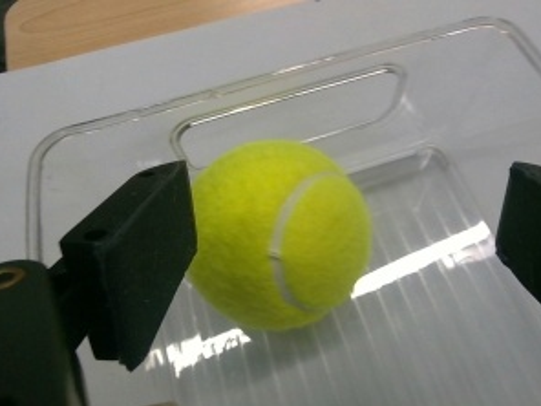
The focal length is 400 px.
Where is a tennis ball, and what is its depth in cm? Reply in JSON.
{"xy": [282, 216], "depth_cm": 11.9}
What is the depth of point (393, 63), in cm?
22.4
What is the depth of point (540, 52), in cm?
22.9
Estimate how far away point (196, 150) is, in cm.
19.9
